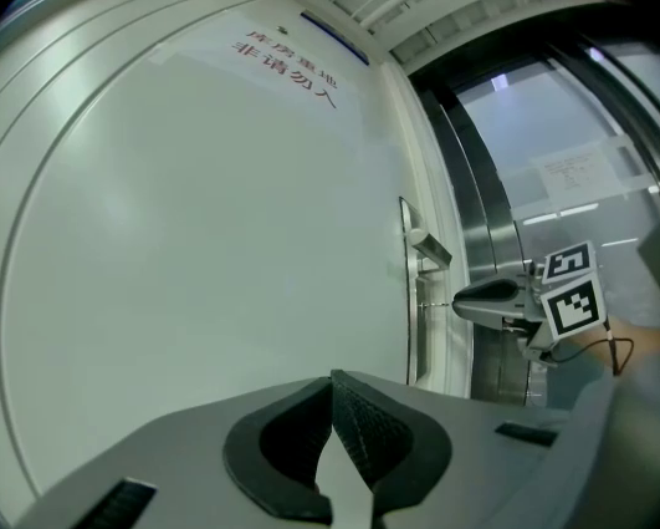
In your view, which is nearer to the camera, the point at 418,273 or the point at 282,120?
the point at 282,120

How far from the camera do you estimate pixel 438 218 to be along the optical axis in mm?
374

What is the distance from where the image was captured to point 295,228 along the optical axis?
0.173m

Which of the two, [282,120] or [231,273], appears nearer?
[231,273]

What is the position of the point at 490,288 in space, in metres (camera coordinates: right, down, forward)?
(0.232, 0.029, 0.221)

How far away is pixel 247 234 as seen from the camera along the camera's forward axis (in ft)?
0.467

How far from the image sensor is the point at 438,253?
9.10 inches

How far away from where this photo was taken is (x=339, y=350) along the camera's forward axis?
17.7 centimetres

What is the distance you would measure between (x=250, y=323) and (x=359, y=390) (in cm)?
9.2

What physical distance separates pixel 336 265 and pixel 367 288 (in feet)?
0.177

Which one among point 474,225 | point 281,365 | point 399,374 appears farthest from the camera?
point 474,225

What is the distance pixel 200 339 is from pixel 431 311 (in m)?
0.351

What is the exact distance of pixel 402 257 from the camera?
297mm

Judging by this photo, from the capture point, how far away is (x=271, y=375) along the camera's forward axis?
12.9cm

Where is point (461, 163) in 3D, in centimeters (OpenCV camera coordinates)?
(55.2, -43.8, 65.8)

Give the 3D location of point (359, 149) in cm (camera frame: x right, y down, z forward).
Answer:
(4.8, -18.7, 28.2)

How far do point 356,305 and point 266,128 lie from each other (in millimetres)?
216

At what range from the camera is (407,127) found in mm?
470

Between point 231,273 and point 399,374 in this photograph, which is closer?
point 231,273

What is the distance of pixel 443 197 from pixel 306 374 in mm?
470

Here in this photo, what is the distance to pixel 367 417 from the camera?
0.067m

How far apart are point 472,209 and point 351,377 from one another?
30.48 inches

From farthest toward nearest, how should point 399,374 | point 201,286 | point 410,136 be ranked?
point 410,136, point 399,374, point 201,286
